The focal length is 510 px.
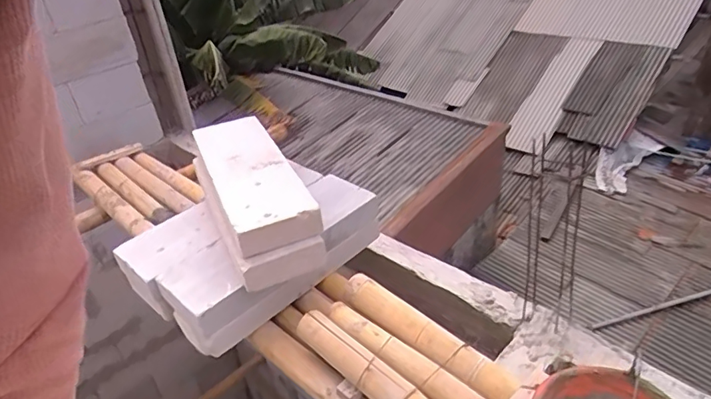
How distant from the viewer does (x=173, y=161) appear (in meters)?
2.373

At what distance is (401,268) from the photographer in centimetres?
155.4

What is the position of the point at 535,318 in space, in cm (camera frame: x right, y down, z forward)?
(45.5, 30.2, 129.7)

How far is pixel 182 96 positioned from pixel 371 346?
1785 millimetres

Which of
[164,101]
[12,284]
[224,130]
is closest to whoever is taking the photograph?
[12,284]

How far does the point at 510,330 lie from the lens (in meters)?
1.322

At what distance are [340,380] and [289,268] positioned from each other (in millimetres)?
283

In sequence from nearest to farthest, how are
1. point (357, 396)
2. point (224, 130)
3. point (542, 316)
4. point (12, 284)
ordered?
point (12, 284), point (357, 396), point (542, 316), point (224, 130)

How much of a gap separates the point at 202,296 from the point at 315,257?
0.270 metres

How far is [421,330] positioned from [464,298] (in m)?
0.337

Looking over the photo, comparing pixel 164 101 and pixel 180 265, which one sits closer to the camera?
pixel 180 265

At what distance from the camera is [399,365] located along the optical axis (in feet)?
3.414

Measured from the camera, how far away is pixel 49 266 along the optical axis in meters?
0.241

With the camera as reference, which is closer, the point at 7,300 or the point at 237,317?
the point at 7,300

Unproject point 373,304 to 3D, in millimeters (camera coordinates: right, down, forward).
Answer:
(41, 239, 1163)

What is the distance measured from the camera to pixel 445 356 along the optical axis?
1.055 m

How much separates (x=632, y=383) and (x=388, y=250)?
86.5 cm

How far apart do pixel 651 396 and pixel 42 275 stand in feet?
2.873

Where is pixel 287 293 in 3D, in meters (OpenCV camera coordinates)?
(-0.159, 0.222, 1.207)

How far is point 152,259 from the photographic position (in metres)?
1.271

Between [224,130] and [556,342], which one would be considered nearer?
[556,342]

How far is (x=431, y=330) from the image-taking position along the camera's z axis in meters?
1.097

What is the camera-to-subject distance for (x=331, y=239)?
1372mm
